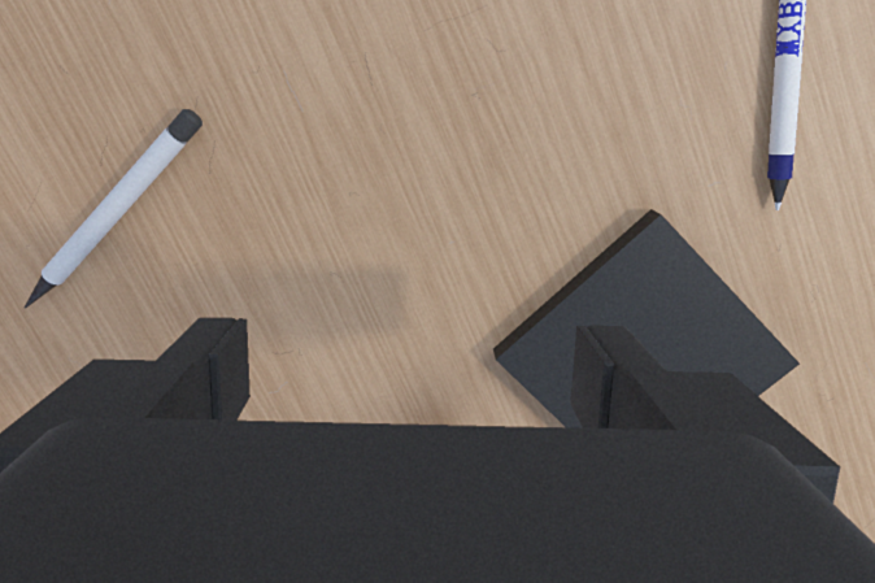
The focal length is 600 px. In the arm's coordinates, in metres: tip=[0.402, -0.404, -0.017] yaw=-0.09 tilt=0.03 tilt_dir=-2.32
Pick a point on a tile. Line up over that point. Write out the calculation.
Tile: pixel (654, 309)
Spot straight below the gripper: (415, 286)
Error right in the image: about 0.083 m
Error up in the image: about -0.003 m
Image right, in the arm's axes = (cos(yaw), sin(yaw)) = (cos(-0.09), sin(-0.09)) = (0.996, -0.090)
Image up, in the arm's axes = (-sin(yaw), cos(yaw)) = (0.090, 0.996)
Move = error right * image right + error up * image up = 0.083 * (0.996, -0.090) + (-0.003) * (0.090, 0.996) = (0.082, -0.010) m
Target = tip + move = (0.402, -0.404) + (0.082, -0.010) = (0.484, -0.414) m
Length of the move = sqrt(0.082^2 + (-0.010)^2) = 0.083 m
Lined up to begin with (within 0.02 m)? 0.083 >= 0.02, so no
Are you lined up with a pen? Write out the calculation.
Pen: pixel (117, 201)
Spot straight below the gripper: (415, 286)
Error right in the image: about -0.102 m
Error up in the image: about 0.030 m
Image right, in the arm's axes = (cos(yaw), sin(yaw)) = (cos(-0.09), sin(-0.09)) = (0.996, -0.090)
Image up, in the arm's axes = (-sin(yaw), cos(yaw)) = (0.090, 0.996)
Move = error right * image right + error up * image up = -0.102 * (0.996, -0.090) + 0.030 * (0.090, 0.996) = (-0.099, 0.039) m
Target = tip + move = (0.402, -0.404) + (-0.099, 0.039) = (0.303, -0.365) m
Length of the move = sqrt((-0.099)^2 + 0.039^2) = 0.106 m
Lined up (within 0.02 m)? 0.106 >= 0.02, so no
